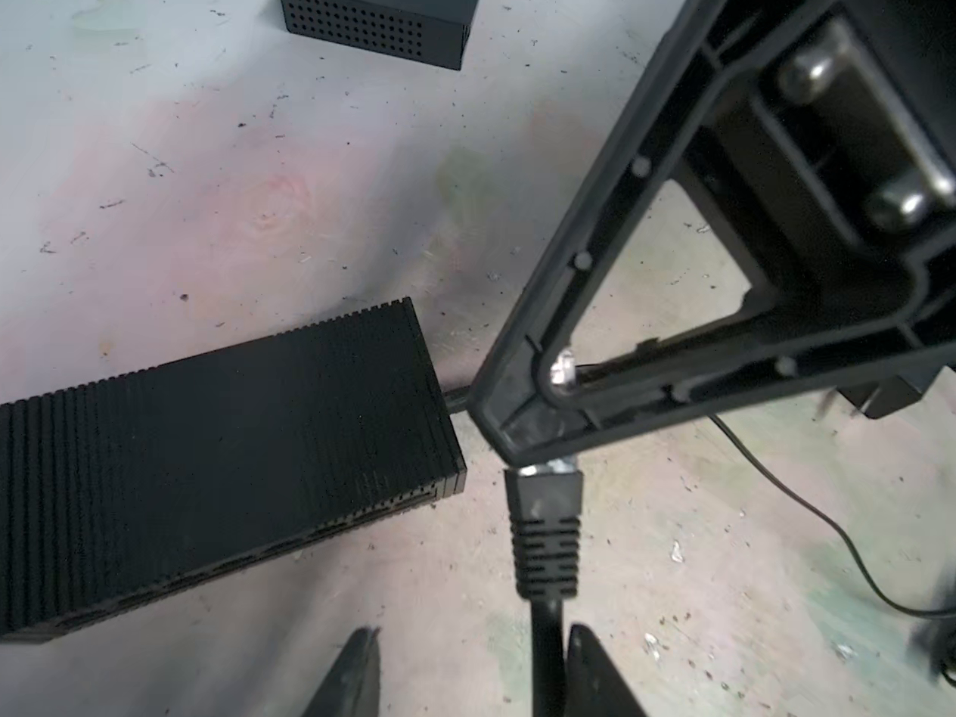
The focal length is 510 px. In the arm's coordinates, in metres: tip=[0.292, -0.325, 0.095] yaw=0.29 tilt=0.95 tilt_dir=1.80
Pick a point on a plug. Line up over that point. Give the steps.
Plug: pixel (544, 511)
Going straight down, the gripper lands at: (437, 646)
Error right in the image: about 0.012 m
Error up in the image: about 0.018 m
Image right, in the arm's axes = (cos(yaw), sin(yaw)) = (cos(0.29), sin(0.29)) = (0.958, 0.286)
Image up, in the arm's axes = (-sin(yaw), cos(yaw)) = (-0.286, 0.958)
Move = error right * image right + error up * image up = 0.012 * (0.958, 0.286) + 0.018 * (-0.286, 0.958) = (0.006, 0.021) m
Goal = tip + move = (0.292, -0.325) + (0.006, 0.021) = (0.298, -0.304) m
Distance to move = sqrt(0.006^2 + 0.021^2) = 0.022 m
Lined up before moving (within 0.02 m)? 0.022 >= 0.02, so no
